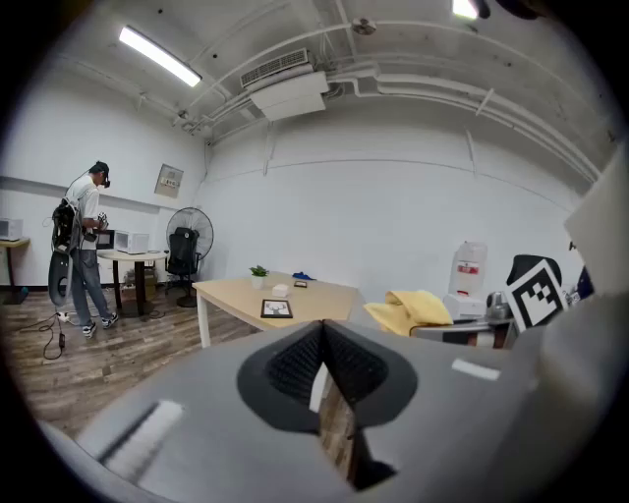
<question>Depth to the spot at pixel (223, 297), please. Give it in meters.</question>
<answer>0.73 m</answer>
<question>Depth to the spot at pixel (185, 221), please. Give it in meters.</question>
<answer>1.77 m</answer>
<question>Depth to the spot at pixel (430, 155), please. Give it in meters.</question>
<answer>1.18 m</answer>
